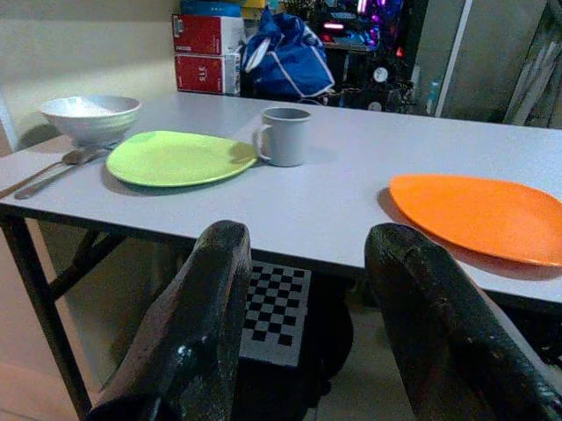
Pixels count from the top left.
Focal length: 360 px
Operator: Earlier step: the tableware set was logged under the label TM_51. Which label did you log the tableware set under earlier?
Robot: TM_51
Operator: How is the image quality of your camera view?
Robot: Somewhat grainy and a little soft
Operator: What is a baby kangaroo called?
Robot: A joey
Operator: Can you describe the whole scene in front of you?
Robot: My two dark gripper fingers point toward a pale table holding some tableware, including a bowl, a mug, cutlery and two colorful plates. Behind it are a blue bag, some red and white boxes and equipment with glowing pink and purple lights. A black and white checkered pattern is visible below the table.
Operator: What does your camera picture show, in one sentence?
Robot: It shows my gripper's dark fingers in front of a table set with plates, a bowl, a mug and cutlery.
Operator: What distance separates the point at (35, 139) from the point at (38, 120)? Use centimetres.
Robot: 3.4 cm
